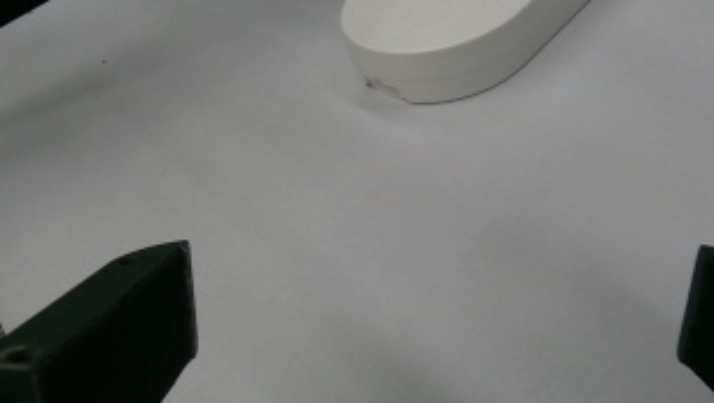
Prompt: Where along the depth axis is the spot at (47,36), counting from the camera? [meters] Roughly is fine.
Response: The spot at (47,36) lies at roughly 0.48 meters from the camera.

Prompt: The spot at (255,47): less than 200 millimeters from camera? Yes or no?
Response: no

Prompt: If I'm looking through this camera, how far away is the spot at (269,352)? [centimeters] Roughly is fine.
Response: From the viewpoint of this photo, the spot at (269,352) is 19 centimeters away.

